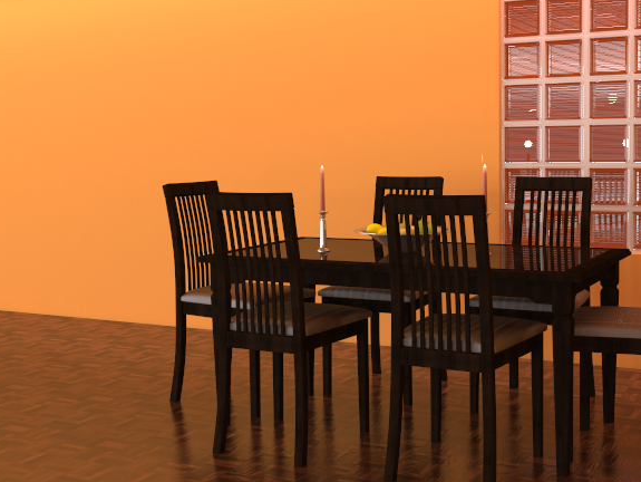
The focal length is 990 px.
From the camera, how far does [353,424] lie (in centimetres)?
332

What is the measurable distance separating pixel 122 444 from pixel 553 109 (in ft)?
7.25

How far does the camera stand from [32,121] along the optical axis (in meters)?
5.48

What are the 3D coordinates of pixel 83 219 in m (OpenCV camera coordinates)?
(-1.29, -0.12, 5.37)

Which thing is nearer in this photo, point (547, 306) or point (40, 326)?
point (547, 306)

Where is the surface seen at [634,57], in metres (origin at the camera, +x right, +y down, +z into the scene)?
(1.26, -0.73, 3.92)

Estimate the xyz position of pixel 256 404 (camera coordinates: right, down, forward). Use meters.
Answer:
(-0.22, 0.56, 3.42)

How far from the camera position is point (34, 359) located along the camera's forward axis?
14.4 ft

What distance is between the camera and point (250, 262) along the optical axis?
294 cm

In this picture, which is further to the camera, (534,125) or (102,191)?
(102,191)

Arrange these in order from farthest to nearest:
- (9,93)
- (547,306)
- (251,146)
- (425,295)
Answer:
(9,93), (251,146), (425,295), (547,306)

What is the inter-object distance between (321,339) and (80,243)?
9.01ft

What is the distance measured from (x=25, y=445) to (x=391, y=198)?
145 centimetres

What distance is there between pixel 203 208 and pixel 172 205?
0.62ft

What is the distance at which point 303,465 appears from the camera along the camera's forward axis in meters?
2.90

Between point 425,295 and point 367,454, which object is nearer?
point 367,454

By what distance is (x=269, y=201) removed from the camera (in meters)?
2.83

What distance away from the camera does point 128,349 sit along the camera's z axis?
458 cm

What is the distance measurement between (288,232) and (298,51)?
199 centimetres

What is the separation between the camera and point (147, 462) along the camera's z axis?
2968 millimetres

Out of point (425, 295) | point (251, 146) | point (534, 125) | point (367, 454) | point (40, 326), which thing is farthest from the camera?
point (40, 326)

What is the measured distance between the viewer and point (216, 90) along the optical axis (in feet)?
16.0

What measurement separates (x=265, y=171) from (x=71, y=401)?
62.3 inches
